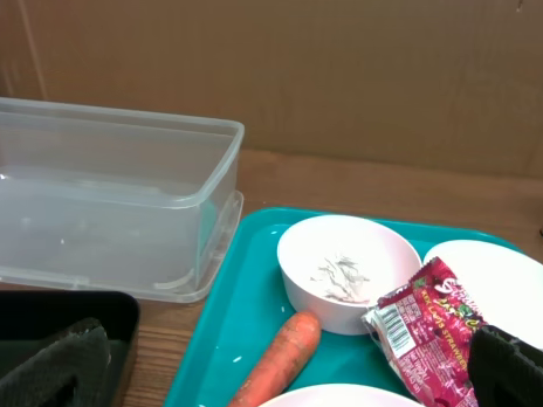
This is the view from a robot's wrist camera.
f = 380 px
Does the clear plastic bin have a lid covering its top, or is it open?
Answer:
Open, with no lid on top
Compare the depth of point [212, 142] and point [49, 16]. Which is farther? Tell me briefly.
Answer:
Point [49, 16], I'd say.
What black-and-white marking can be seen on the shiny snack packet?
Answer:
A barcode
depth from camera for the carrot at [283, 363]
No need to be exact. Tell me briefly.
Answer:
Estimated at 10 in.
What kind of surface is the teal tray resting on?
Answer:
The tray is resting on a brown surface with a wood-grain look.
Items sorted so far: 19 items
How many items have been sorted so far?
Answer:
So far, 19 items have been sorted.
